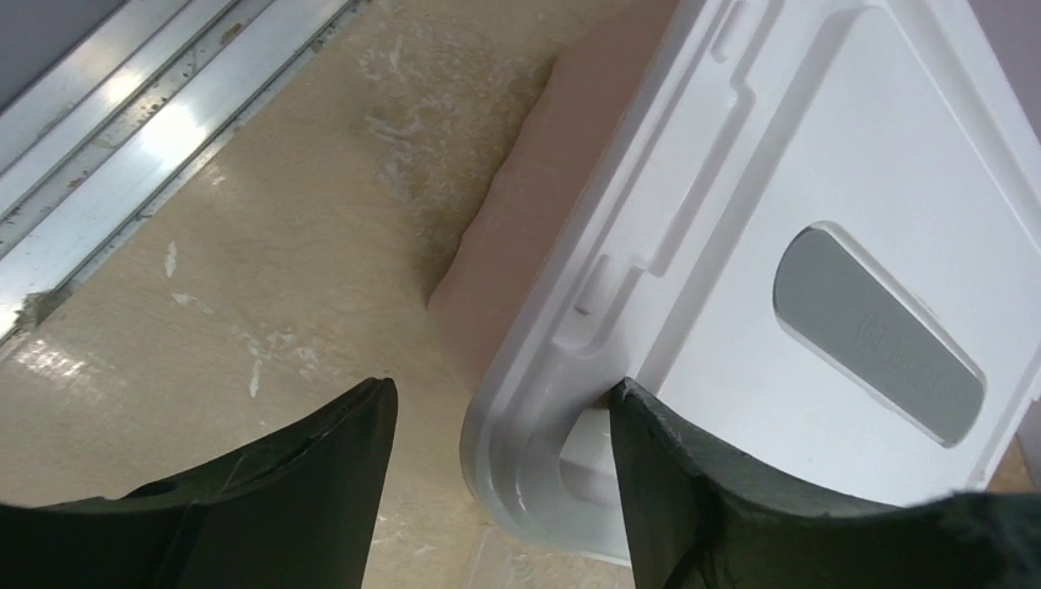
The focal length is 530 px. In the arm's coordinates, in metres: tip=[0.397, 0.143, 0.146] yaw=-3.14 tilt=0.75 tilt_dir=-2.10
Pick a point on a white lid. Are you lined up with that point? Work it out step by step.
White lid: pixel (825, 117)
Where the gripper would land if it went straight down: (500, 388)
Offset right in the image: about 0.089 m
Offset up in the image: about 0.076 m
Image right, in the arm's axes = (cos(yaw), sin(yaw)) = (cos(-3.14), sin(-3.14)) = (-1.000, -0.002)
Image up, in the arm's axes = (-sin(yaw), cos(yaw)) = (0.002, -1.000)
Move = offset right * image right + offset up * image up = 0.089 * (-1.000, -0.002) + 0.076 * (0.002, -1.000) = (-0.089, -0.076) m
Goal = tip + move = (0.397, 0.143) + (-0.089, -0.076) = (0.308, 0.067) m
Distance to move = sqrt((-0.089)^2 + (-0.076)^2) = 0.117 m
Lined up (within 0.02 m)? 0.117 >= 0.02, so no
